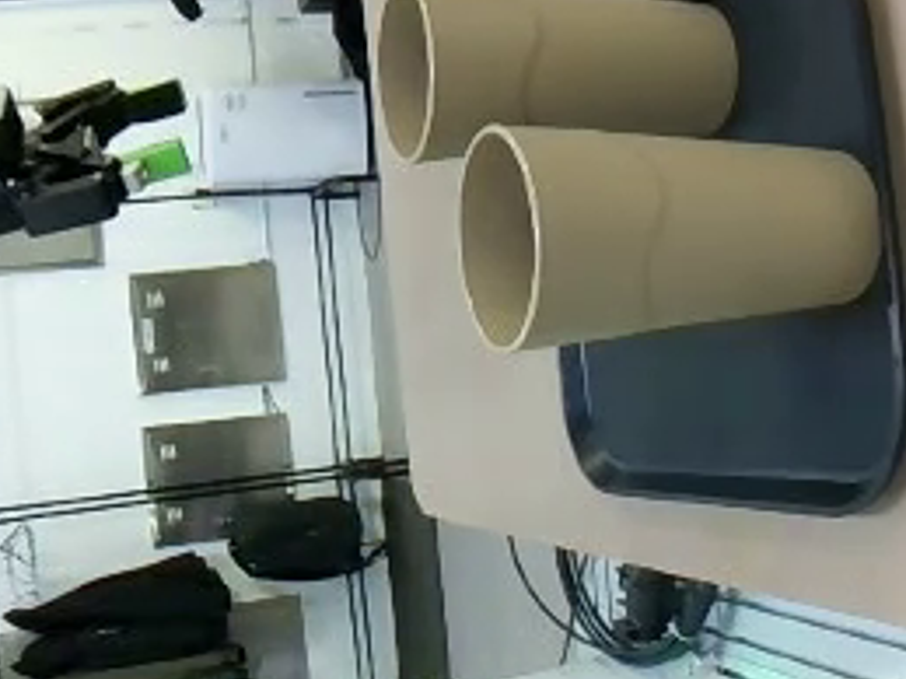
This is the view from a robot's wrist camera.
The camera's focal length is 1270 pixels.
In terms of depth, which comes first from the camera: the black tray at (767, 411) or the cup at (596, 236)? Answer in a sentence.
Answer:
Looking at the black tray at (767, 411) and the cup at (596, 236), the camera sits closer to the cup.
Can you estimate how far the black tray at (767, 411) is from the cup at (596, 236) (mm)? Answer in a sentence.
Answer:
As the crow flies, the cup at (596, 236) to the black tray at (767, 411) is 193 mm.
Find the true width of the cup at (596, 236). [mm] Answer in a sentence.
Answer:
For the cup at (596, 236), the width is 72 mm.
